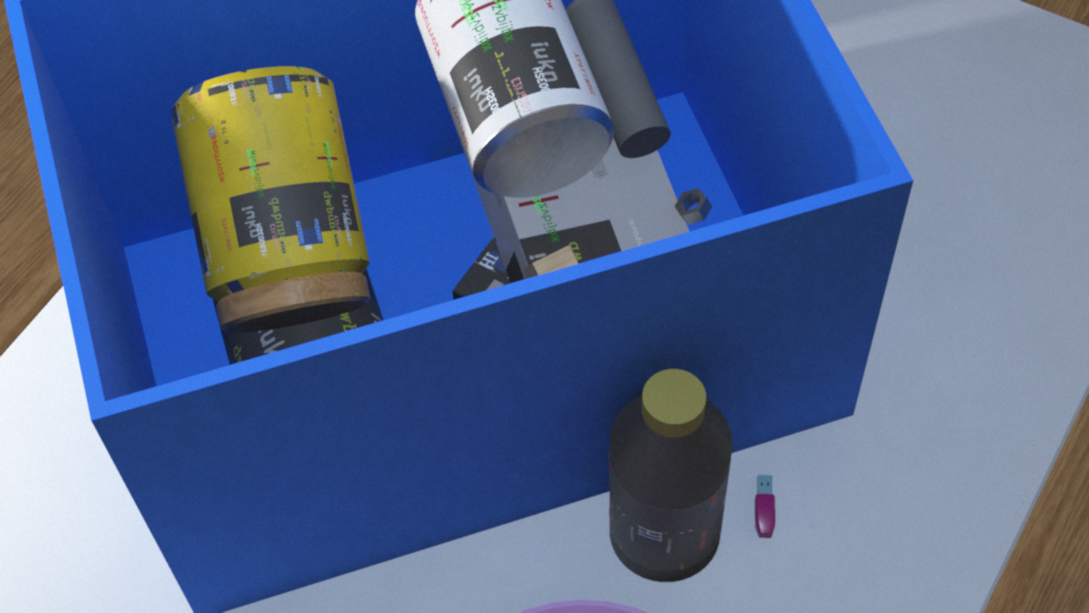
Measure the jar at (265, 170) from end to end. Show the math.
Physical size ≈ 13.1 cm
Opposite edges: (246, 71), (297, 325)
Apparent size = √((297 - 246)² + (325 - 71)²) = 259 px
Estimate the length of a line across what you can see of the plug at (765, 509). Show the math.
Physical size ≈ 3.6 cm
Opposite edges: (765, 475), (765, 537)
Apparent size = 537 - 475 = 62 px
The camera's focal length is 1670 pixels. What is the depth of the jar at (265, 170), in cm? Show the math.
Distance = focal length × physical size / apparent size = 1670 × 13.1 / 259 = 84.5 cm
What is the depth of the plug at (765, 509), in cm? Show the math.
Distance = focal length × physical size / apparent size = 1670 × 3.6 / 62 = 97.0 cm
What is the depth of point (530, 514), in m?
0.916
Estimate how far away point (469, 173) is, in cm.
104.4
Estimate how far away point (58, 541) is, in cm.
91.9
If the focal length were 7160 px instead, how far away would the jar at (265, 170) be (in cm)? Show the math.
Distance = focal length × physical size / apparent size = 7160 × 13.1 / 259 = 362.1 cm
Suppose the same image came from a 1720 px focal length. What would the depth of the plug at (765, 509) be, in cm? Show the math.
Distance = focal length × physical size / apparent size = 1720 × 3.6 / 62 = 99.9 cm
